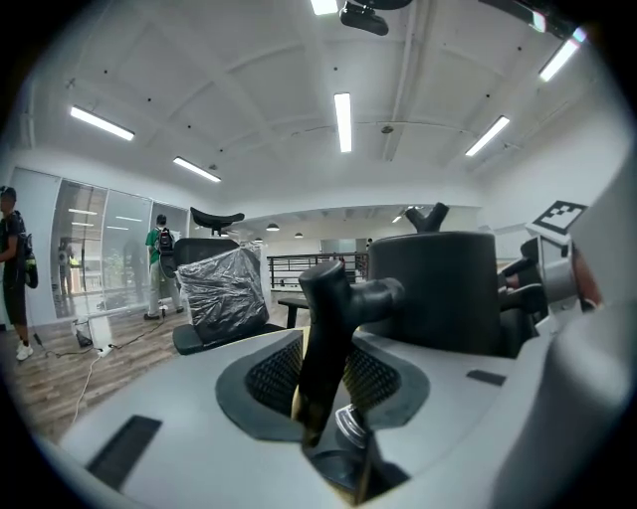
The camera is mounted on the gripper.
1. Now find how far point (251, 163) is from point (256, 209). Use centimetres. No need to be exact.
135 centimetres
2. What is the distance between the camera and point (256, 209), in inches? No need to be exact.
155 inches
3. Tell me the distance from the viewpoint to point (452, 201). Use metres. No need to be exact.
2.89 metres
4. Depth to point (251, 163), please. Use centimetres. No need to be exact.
366 centimetres
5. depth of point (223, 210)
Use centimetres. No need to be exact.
416 centimetres
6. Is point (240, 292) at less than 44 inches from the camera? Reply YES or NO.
YES
